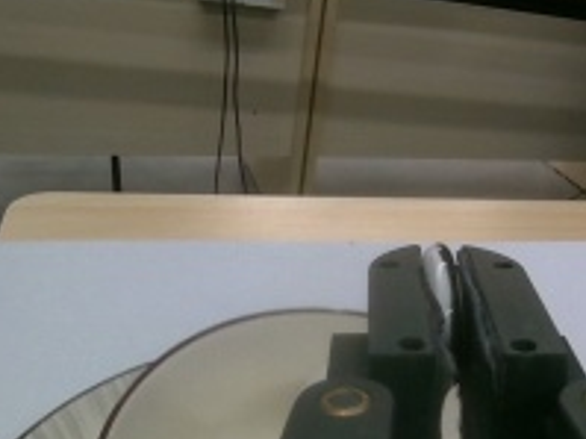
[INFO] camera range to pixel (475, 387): 8.2 cm
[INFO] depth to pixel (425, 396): 7.8 cm
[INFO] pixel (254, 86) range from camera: 140.7 cm
